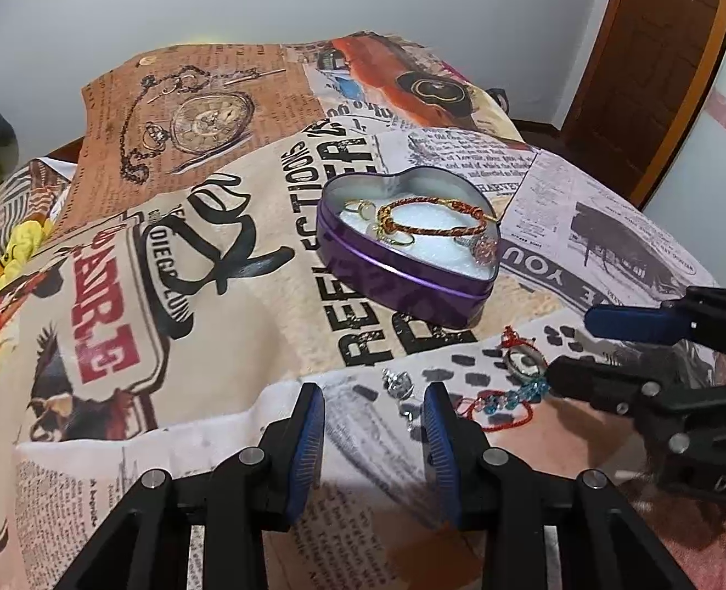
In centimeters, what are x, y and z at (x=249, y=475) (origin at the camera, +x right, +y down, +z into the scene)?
(-2.7, 4.2, 6.8)

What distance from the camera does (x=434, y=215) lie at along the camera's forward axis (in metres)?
0.186

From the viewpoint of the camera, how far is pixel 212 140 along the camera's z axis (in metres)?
0.398

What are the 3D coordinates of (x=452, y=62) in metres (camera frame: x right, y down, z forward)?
(0.423, -1.146, 1.323)

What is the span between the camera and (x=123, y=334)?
0.501 ft

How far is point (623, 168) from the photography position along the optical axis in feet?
4.535

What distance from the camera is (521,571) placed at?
0.038 meters

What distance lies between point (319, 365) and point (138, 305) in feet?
0.393

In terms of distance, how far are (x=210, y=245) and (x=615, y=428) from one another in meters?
0.260

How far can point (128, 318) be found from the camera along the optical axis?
0.158m

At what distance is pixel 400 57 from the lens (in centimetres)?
58.5

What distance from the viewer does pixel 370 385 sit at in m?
0.133

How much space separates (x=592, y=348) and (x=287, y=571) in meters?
0.182

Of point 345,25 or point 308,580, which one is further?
point 345,25

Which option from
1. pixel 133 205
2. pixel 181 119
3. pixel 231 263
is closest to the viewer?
pixel 231 263

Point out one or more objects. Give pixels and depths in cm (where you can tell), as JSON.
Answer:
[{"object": "silver charm", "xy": [399, 381], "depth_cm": 13.7}, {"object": "red-gold bracelet", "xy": [432, 215]}, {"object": "printed blanket", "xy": [165, 338], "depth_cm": 16.2}, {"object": "pinkish charm", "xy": [484, 247], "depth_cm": 16.5}, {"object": "heart tin", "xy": [406, 279], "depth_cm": 15.0}]

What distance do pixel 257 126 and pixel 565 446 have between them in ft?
1.532

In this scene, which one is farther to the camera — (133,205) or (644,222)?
(133,205)
